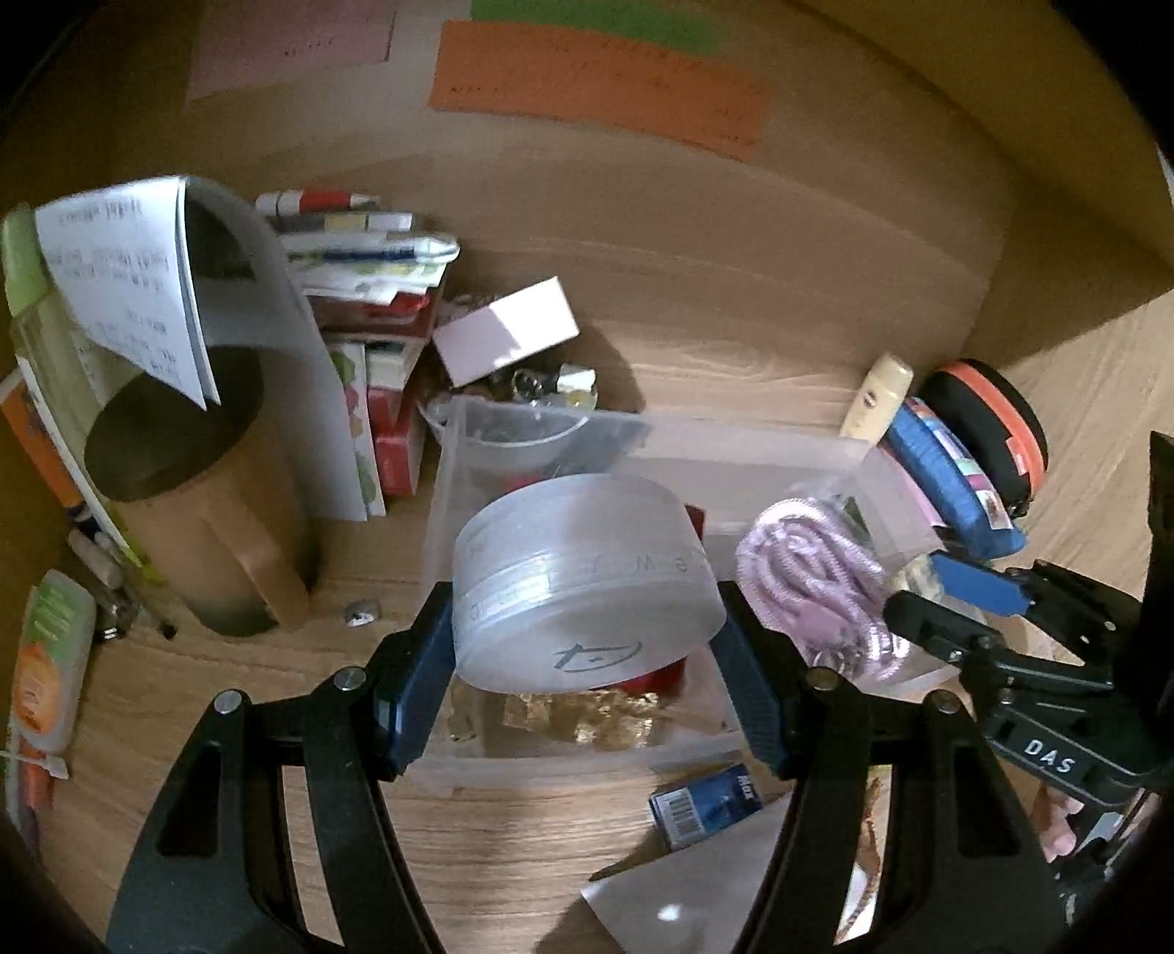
Find the blue barcode box. Give the pixel, then the depth in cm. <704, 804>, 15 cm
Point to the frosted round jar, then give the depth in cm. <579, 580>, 8 cm
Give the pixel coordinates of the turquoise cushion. Not visible
